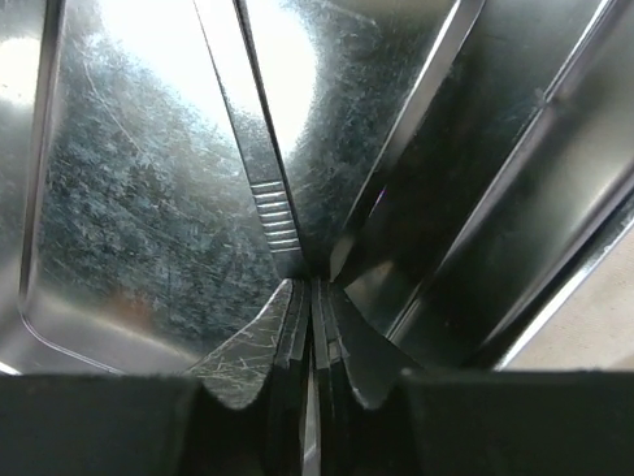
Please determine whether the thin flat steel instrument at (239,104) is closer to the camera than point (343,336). No
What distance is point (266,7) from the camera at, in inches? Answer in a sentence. Seen from the camera, point (266,7) lies at a depth of 4.6 in.
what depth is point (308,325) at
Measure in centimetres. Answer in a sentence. Point (308,325) sits 11.3 cm from the camera.
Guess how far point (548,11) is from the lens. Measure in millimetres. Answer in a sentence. The estimated depth of point (548,11) from the camera is 109 mm.
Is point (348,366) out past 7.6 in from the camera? No
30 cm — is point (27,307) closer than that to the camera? Yes
